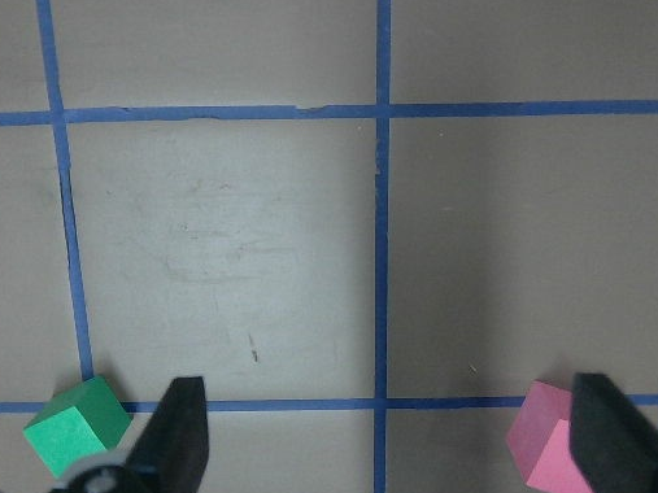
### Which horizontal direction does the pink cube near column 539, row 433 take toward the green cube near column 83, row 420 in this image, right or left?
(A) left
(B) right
(A) left

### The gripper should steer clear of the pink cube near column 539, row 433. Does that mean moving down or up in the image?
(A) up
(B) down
(A) up

